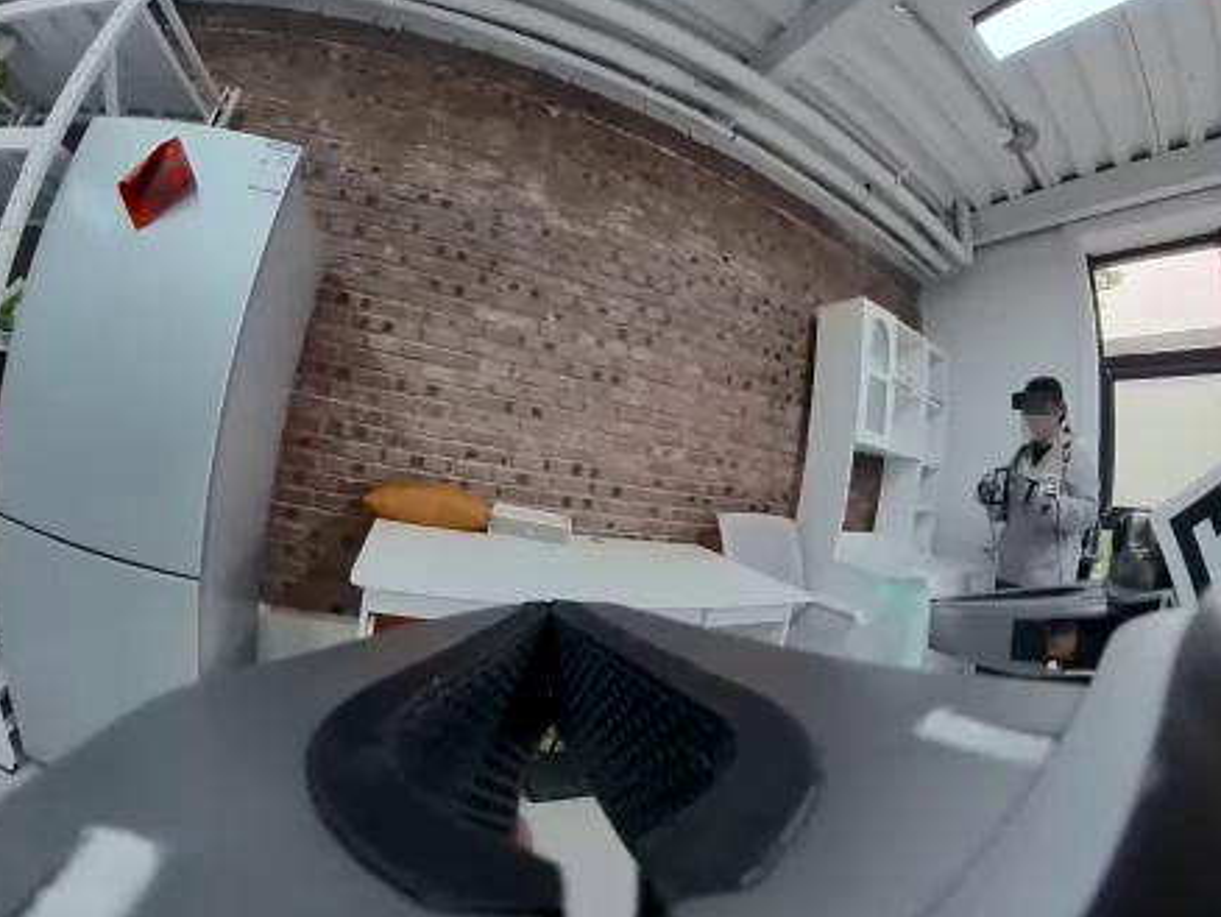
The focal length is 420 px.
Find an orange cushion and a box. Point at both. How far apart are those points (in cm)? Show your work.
Orange cushion: at (427, 503), depth ≈ 117.7 cm
Box: at (525, 522), depth ≈ 124.6 cm
Offset in the image plane ≈ 28.7 cm
Depth offset = 124.6 − 117.7 = 6.9 cm
Distance = √(offset in the image plane² + depth offset²) = √(28.7² + 6.9²) = 29.5 cm
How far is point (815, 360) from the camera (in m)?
1.928
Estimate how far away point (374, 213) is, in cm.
131.0
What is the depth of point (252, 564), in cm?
98.2
